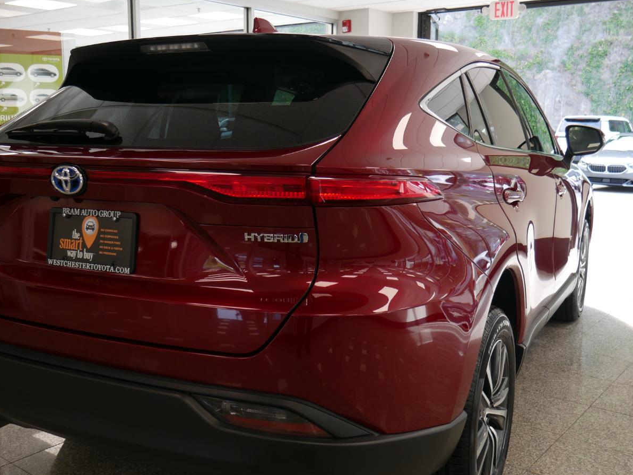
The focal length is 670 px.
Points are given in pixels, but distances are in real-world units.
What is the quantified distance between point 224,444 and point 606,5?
2423 centimetres

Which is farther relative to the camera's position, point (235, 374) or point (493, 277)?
point (493, 277)

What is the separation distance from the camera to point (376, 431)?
4.40 feet

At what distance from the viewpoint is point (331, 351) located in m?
1.28

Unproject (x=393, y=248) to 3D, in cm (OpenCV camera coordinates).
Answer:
(16, 2, 133)

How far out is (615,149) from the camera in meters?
12.8

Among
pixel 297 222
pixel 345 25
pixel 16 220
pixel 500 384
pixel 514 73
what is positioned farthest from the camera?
pixel 345 25

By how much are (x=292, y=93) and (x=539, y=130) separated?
179 centimetres

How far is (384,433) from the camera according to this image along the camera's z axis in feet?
4.43

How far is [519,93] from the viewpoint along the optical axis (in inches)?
106

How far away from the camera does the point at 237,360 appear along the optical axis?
1311mm

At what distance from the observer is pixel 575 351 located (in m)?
3.47

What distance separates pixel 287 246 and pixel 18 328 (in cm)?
70

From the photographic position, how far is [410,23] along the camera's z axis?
8805mm

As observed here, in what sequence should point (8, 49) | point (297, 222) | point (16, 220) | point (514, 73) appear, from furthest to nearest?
1. point (8, 49)
2. point (514, 73)
3. point (16, 220)
4. point (297, 222)

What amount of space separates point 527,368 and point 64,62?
15.7 feet

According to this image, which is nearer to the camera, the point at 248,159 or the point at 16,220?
the point at 248,159

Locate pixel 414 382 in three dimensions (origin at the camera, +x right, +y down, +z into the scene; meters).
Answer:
(0.20, 0.30, 1.36)

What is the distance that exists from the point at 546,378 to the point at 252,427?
213cm

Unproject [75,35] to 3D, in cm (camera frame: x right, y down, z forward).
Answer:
(-220, -184, 606)

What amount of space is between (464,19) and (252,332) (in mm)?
23636

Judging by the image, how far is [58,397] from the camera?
57.1 inches

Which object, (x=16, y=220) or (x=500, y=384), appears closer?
(x=16, y=220)
